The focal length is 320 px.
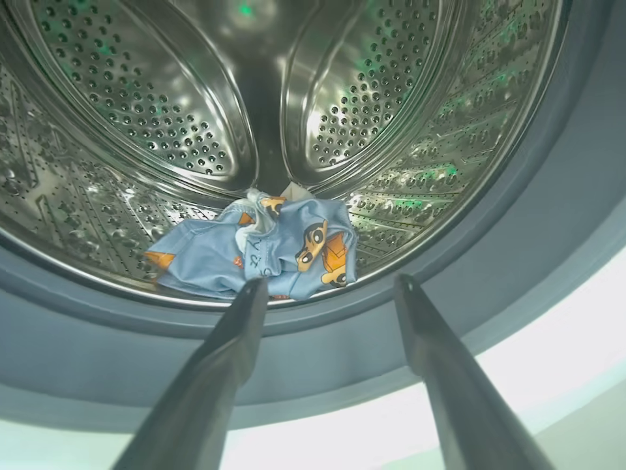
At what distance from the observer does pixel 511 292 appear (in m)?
0.142

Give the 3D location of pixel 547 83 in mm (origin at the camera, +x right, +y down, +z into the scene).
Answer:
(104, -67, 128)

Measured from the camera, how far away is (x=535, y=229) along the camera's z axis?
0.135 meters

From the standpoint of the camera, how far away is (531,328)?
0.530ft

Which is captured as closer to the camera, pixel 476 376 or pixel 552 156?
pixel 476 376

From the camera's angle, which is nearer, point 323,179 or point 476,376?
point 476,376

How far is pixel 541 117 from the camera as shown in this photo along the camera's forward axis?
0.132 metres

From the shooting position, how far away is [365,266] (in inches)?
8.76

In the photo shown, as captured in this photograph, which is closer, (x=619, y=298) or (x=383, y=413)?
(x=619, y=298)

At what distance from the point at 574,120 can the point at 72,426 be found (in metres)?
0.251

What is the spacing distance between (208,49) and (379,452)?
40.1cm

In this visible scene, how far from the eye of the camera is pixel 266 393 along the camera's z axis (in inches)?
6.88

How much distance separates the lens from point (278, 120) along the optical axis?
0.393 metres

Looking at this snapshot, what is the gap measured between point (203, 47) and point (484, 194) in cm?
32.1

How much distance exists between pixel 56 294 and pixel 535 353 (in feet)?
0.902

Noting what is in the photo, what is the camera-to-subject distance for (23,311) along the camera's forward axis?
6.20 inches

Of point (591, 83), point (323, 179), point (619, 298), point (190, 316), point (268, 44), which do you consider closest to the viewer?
point (591, 83)

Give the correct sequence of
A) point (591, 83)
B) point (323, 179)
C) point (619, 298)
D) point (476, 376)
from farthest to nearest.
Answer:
point (323, 179) → point (619, 298) → point (591, 83) → point (476, 376)

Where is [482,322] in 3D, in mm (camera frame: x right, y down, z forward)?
(84, 44, 152)

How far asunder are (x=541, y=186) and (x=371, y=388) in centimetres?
13.5

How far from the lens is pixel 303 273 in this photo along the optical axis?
0.215 metres

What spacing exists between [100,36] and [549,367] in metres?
0.487

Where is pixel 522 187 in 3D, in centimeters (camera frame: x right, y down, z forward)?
(10.0, -2.3, 14.3)
